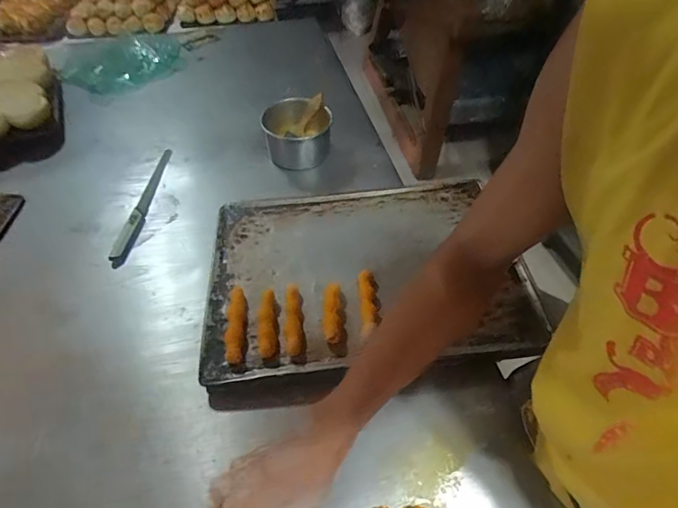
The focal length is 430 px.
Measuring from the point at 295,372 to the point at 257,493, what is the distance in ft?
0.545

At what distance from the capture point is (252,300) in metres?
0.617

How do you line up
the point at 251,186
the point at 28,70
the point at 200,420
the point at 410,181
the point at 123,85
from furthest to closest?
the point at 410,181 → the point at 123,85 → the point at 28,70 → the point at 251,186 → the point at 200,420

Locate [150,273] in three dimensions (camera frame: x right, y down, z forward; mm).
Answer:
(-305, 31, 691)

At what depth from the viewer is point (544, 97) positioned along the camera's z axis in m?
0.289

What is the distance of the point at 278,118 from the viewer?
0.840 meters

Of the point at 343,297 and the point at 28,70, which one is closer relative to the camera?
the point at 343,297

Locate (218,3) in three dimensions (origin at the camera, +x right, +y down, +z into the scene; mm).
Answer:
(-419, -870, 1489)

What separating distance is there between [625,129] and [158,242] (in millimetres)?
689

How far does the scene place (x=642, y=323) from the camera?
0.230m

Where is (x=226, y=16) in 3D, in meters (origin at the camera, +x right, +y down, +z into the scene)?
(-0.404, -0.855, 1.538)

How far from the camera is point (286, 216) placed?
28.81 inches

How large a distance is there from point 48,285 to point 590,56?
749mm

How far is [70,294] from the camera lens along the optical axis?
666mm

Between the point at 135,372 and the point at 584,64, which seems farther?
the point at 135,372

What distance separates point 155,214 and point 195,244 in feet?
0.353

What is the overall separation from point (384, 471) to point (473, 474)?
98 mm

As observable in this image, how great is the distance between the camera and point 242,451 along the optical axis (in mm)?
497

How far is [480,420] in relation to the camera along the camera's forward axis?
1.681 feet

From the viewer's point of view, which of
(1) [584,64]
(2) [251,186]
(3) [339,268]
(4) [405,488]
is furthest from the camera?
(2) [251,186]

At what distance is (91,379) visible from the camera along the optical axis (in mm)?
581

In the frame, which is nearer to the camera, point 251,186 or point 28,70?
point 251,186

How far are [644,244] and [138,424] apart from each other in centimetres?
54.9
